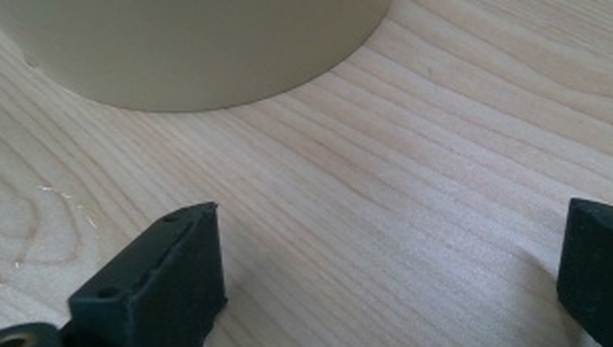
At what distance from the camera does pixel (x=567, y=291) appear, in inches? I'd estimate 3.5 inches.
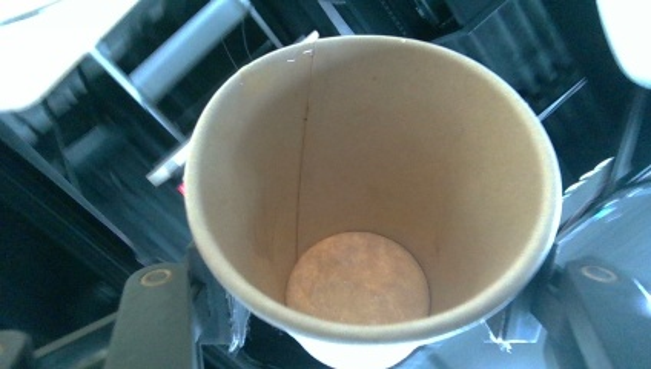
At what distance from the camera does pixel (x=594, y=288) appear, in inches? I'd estimate 2.4 inches.
